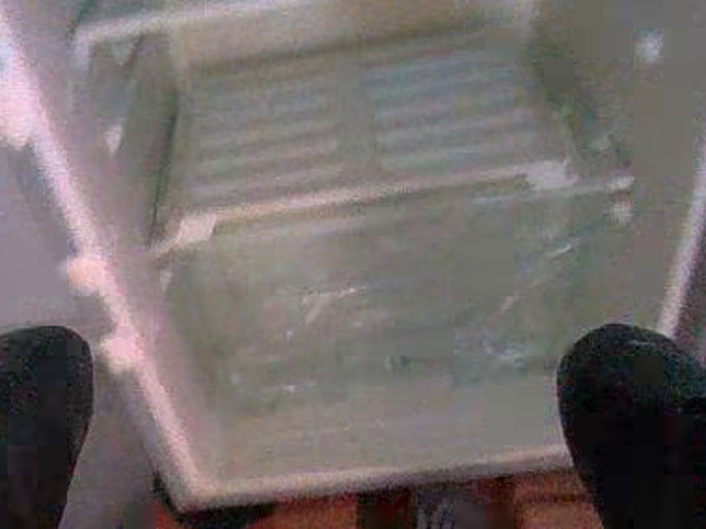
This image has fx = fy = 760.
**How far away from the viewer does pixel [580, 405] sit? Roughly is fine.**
10 cm

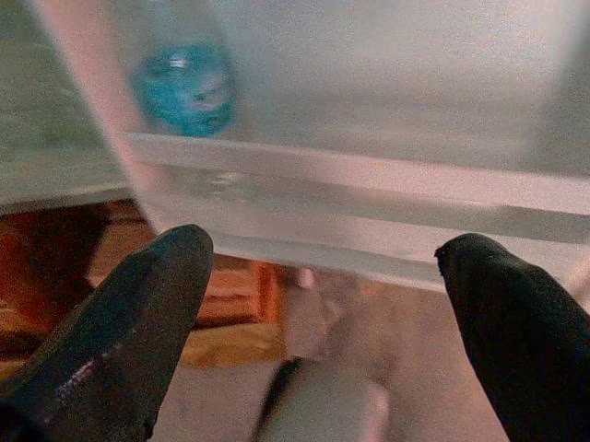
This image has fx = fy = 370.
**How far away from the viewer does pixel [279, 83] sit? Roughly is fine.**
27 cm

